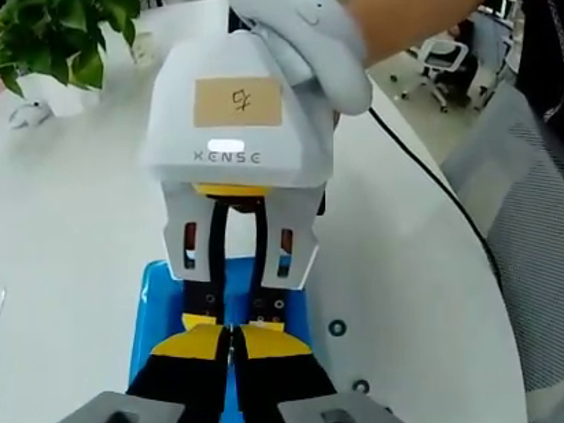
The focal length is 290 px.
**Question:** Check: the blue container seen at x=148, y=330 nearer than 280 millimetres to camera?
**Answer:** Yes

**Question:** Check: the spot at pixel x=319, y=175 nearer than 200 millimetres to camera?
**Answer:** Yes

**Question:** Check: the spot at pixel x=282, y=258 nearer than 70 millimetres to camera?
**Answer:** No

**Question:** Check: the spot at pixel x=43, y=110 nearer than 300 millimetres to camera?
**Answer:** No

